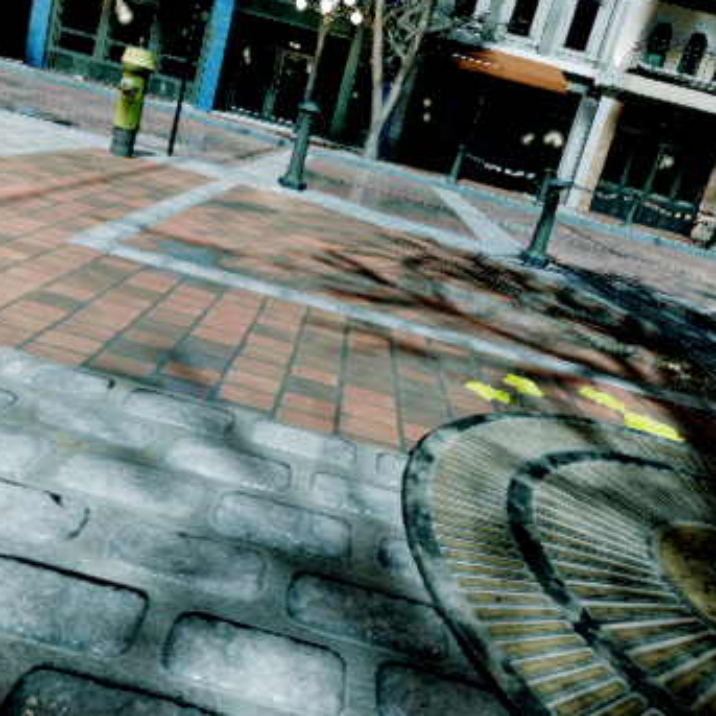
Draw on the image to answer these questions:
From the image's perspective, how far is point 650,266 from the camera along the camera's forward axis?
10018 mm

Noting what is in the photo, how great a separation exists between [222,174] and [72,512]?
5.51 meters

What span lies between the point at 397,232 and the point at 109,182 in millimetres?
2910

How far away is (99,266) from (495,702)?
7.44 feet

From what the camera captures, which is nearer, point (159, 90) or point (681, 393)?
point (681, 393)

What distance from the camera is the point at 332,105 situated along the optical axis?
18.3 metres

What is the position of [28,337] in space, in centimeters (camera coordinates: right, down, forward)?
(-99, -7, 197)

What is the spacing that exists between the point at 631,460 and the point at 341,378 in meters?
0.98

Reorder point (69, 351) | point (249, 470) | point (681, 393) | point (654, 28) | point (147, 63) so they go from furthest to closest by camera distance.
point (654, 28) → point (147, 63) → point (681, 393) → point (69, 351) → point (249, 470)

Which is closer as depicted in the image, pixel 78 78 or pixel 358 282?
pixel 358 282

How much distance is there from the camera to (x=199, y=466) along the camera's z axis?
5.14ft

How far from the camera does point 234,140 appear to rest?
12431 millimetres

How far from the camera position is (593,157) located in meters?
18.4

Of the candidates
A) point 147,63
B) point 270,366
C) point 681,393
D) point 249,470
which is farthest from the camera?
point 147,63

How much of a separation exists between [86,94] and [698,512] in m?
15.4

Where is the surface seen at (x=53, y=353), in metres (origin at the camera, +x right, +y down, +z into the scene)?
(-0.89, -0.02, 1.92)

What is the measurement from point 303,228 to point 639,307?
10.2 feet

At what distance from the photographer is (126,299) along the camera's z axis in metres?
2.48

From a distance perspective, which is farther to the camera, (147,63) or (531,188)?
(531,188)

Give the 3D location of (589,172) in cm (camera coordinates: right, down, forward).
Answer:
(649, -531, 1855)

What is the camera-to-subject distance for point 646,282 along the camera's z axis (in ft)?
26.3

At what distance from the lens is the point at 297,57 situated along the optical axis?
18389 mm

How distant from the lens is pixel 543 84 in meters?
16.3
